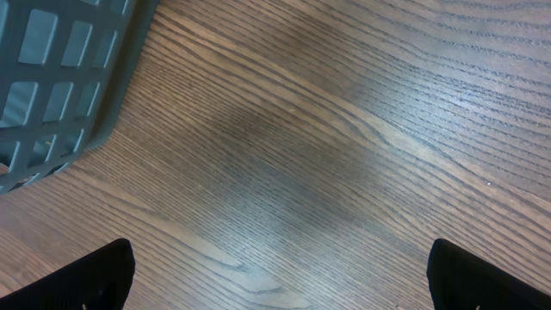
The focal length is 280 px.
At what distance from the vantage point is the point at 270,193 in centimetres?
23.0

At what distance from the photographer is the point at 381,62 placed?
0.640ft

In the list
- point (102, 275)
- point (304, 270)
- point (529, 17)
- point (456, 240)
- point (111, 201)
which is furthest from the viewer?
point (111, 201)

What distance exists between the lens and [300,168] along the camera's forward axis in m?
0.221

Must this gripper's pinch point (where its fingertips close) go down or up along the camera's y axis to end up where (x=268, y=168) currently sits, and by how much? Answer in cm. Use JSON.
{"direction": "up", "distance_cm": 2.4}

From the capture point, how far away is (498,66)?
18.1 centimetres

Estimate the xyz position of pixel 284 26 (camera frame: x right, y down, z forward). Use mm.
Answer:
(6, -95, 204)

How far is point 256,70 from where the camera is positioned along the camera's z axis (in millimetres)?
214

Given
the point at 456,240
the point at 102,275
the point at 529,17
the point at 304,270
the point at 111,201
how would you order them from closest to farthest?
the point at 102,275 → the point at 529,17 → the point at 456,240 → the point at 304,270 → the point at 111,201

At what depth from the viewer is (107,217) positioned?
27.0cm

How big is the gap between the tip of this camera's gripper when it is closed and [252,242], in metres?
0.153

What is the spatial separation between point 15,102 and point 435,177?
33.0 cm

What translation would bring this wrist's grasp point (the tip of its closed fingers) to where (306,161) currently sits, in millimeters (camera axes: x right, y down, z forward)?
(24, -29, 123)

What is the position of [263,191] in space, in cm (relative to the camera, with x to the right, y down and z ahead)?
(-1.2, 2.9, 23.1)

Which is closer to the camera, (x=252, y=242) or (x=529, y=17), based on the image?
(x=529, y=17)

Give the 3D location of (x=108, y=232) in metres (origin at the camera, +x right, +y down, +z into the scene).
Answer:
(-0.167, 0.076, 0.273)

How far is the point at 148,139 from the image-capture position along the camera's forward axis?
245 mm

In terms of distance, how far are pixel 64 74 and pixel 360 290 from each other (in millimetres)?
259

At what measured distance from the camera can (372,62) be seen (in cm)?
19.6

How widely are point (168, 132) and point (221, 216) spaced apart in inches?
3.38

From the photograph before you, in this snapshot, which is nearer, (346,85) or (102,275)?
(102,275)

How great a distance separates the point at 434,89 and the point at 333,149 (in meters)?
0.080

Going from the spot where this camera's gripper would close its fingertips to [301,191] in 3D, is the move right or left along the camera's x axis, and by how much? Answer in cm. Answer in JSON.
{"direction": "right", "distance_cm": 2.1}

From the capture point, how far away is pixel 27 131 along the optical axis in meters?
0.157

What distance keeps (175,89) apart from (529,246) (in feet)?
0.955

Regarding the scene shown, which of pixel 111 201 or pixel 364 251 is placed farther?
pixel 111 201

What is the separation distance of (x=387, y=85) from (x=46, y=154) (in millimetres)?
238
